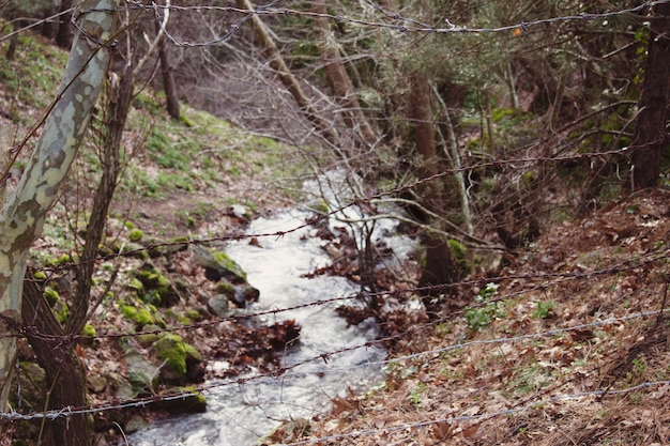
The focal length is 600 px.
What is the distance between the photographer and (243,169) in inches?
699

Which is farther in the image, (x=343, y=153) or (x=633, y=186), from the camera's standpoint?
(x=343, y=153)

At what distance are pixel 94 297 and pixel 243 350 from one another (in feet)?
7.13

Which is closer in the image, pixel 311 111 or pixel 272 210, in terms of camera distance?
pixel 311 111

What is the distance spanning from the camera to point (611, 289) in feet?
17.5

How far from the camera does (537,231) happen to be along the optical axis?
857cm

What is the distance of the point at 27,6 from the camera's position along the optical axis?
14.8m

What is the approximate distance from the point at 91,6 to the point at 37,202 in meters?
0.93

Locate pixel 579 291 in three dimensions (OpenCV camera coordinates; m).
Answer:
(2.32, 0.65, 5.66)

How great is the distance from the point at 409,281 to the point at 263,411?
361 centimetres

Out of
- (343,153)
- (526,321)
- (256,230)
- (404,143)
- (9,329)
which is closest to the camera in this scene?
(9,329)

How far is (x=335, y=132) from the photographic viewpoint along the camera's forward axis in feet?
29.2

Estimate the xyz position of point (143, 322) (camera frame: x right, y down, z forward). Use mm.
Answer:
(-2638, 1375, 8227)

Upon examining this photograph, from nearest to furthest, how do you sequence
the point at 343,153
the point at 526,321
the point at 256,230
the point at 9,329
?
the point at 9,329
the point at 526,321
the point at 343,153
the point at 256,230

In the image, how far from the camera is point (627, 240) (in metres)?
6.08

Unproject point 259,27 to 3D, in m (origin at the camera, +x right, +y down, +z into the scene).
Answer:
(-1.34, -3.48, 10.59)

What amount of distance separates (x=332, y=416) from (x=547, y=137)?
15.0 feet

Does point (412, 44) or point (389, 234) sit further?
point (389, 234)

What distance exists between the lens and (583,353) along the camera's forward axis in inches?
173

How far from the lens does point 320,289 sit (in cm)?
1061

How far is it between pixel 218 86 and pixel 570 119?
35.2 ft

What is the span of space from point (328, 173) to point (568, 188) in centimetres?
371

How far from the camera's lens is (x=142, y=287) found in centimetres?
902
